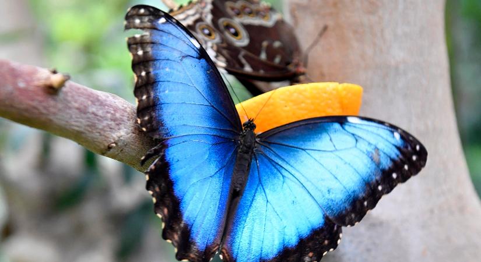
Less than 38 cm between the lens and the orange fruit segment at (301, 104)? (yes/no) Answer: yes
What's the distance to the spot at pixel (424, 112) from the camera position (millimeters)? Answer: 336 mm
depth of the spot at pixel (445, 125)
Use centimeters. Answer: 34.3 cm
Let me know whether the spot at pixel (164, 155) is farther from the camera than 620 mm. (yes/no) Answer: no
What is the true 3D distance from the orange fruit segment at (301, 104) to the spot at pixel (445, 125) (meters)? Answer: 0.093 m
